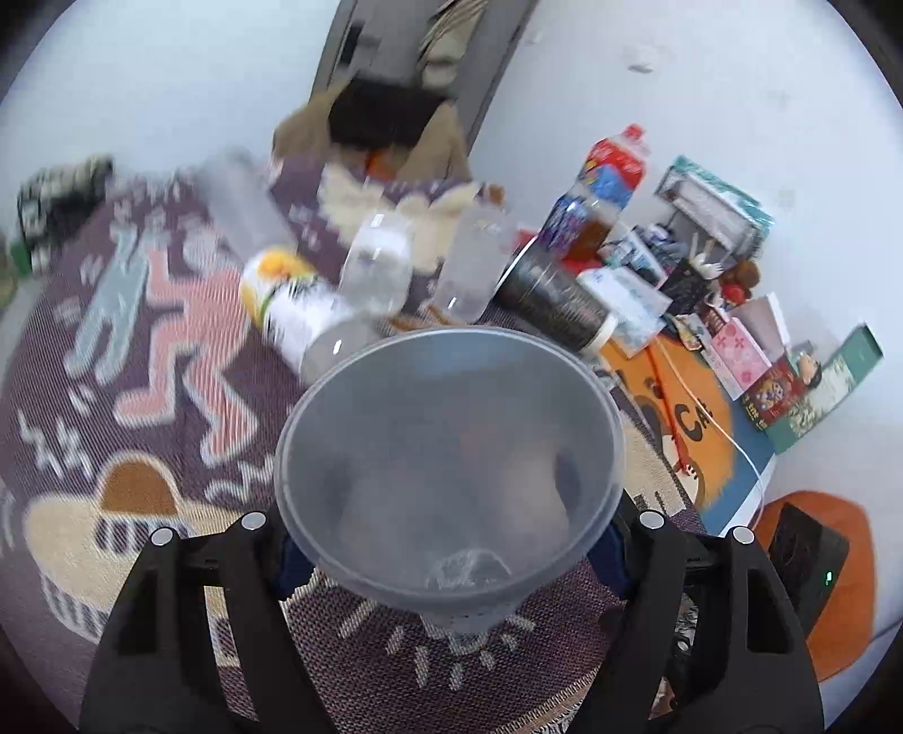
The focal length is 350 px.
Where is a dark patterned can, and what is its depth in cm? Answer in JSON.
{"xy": [537, 289], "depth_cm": 35.6}
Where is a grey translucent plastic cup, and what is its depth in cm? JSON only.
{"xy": [450, 470], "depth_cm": 12.9}
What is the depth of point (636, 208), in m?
0.890
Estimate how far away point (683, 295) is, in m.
0.618
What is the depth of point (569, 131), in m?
1.068
